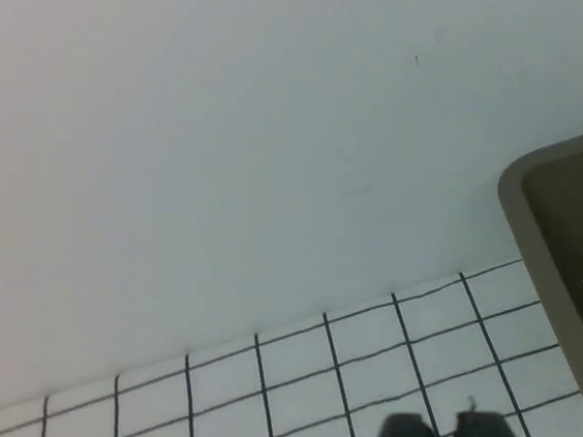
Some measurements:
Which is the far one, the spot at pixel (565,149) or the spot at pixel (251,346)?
spot at pixel (251,346)
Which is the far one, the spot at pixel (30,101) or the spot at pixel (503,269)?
spot at pixel (503,269)
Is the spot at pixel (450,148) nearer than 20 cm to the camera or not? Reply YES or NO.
NO
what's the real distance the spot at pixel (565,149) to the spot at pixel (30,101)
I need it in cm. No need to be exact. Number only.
30
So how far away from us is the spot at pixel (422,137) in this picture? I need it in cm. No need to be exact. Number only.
55
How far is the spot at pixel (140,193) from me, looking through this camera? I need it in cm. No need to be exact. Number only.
56
